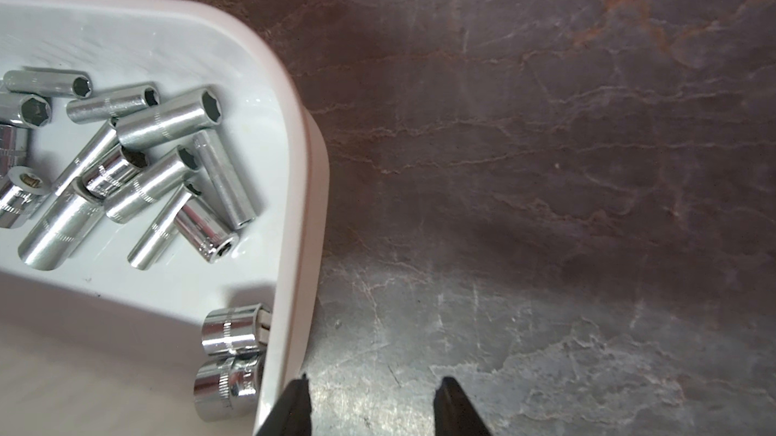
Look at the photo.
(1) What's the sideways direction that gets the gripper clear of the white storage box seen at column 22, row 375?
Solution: right
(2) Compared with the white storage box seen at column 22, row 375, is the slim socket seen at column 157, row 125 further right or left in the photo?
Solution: right
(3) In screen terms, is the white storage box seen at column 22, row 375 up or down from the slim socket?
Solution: down
